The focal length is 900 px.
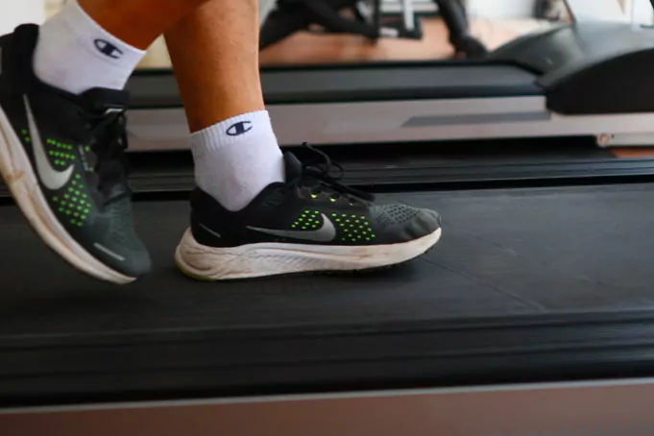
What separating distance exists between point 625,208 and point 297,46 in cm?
388

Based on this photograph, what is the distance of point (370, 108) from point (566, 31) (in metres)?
0.99

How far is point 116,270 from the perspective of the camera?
3.29 feet

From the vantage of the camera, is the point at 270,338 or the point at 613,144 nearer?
the point at 270,338

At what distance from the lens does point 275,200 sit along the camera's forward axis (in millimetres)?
1108

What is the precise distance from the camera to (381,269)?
116cm

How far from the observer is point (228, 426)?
883 mm

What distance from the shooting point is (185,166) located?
249cm

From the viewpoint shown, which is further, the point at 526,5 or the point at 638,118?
the point at 526,5

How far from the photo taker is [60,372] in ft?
2.91

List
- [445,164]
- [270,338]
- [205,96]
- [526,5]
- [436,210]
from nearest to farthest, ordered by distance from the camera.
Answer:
[270,338], [205,96], [436,210], [445,164], [526,5]

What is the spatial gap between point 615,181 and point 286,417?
3.26 feet

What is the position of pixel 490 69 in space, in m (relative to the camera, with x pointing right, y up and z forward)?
(0.55, 0.50, 2.96)

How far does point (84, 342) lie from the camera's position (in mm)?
929

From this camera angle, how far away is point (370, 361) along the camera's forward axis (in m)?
0.90

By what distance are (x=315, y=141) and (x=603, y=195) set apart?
1.11 m

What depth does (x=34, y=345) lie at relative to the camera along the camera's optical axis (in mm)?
929

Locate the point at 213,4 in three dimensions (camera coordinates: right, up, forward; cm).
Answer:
(-14, 26, 109)

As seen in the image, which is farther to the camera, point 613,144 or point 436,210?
point 613,144

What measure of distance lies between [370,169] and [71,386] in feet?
3.11

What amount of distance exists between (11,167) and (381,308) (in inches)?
16.7

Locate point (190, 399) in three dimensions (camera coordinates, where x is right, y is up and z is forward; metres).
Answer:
(-0.13, -0.17, 0.87)

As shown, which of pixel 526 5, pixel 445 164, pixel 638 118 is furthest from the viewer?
pixel 526 5
